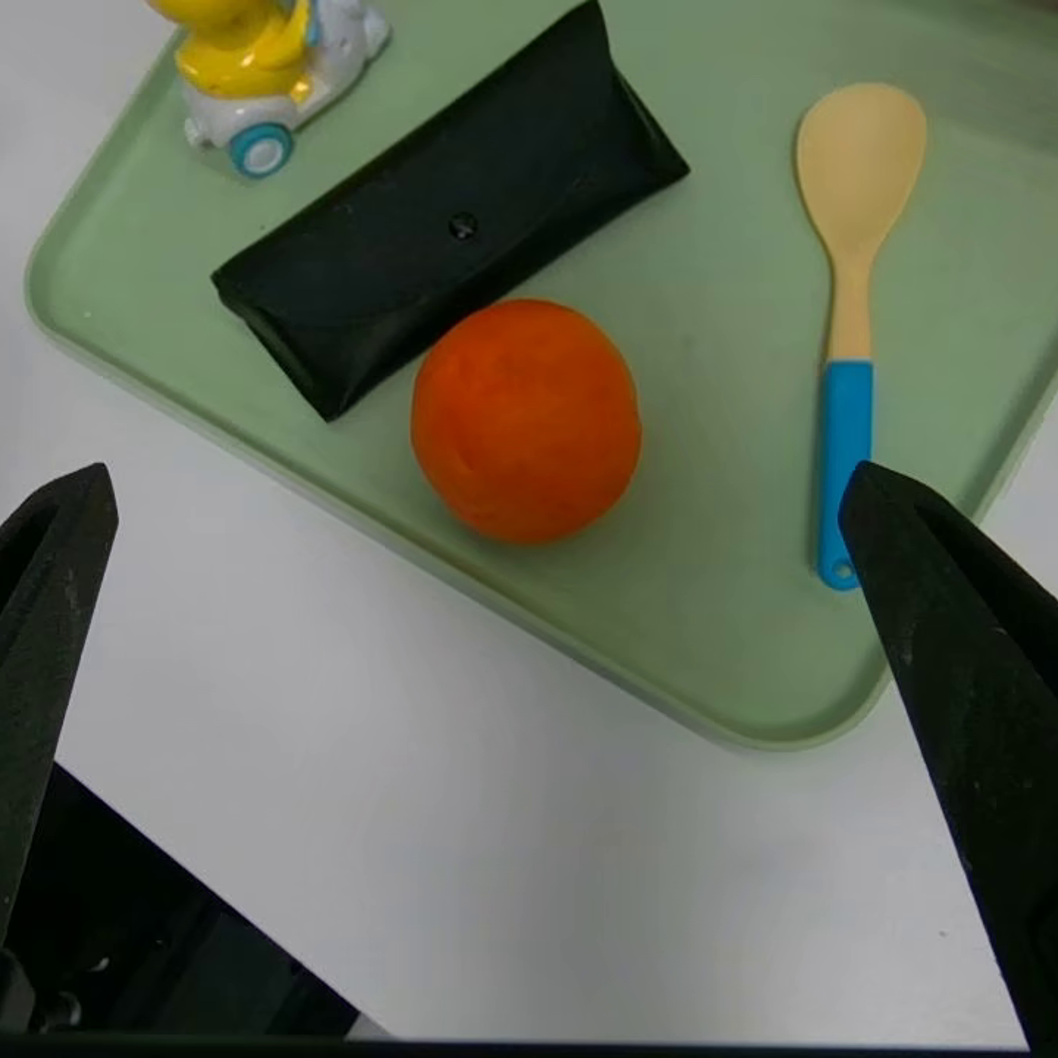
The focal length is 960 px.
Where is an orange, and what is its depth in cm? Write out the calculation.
Pixel: (525, 406)
Opposite edges: (461, 323), (592, 520)
Size in pixels = sqrt((592 - 461)^2 + (520 - 323)^2) = 237 px
Actual size ≈ 7.3 cm
Distance = focal length * actual size / size in pixels = 960 * 7.3 / 237 = 29.6 cm
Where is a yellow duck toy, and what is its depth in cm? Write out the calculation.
Pixel: (244, 49)
Opposite edges: (178, 52), (307, 52)
Size in pixels = 307 - 178 = 129 px
Actual size ≈ 5.1 cm
Distance = focal length * actual size / size in pixels = 960 * 5.1 / 129 = 38.0 cm
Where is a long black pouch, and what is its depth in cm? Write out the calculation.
Pixel: (544, 152)
Opposite edges: (264, 346), (631, 91)
Size in pixels = sqrt((631 - 264)^2 + (346 - 91)^2) = 447 px
Actual size ≈ 16.3 cm
Distance = focal length * actual size / size in pixels = 960 * 16.3 / 447 = 35.0 cm
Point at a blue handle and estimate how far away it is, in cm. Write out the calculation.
Pixel: (851, 372)
Opposite edges: (841, 590), (848, 361)
Size in pixels = sqrt((848 - 841)^2 + (590 - 361)^2) = 229 px
Actual size ≈ 7.5 cm
Distance = focal length * actual size / size in pixels = 960 * 7.5 / 229 = 31.4 cm
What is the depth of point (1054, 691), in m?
0.085
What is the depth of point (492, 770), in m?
0.329
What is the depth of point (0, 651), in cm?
8.6
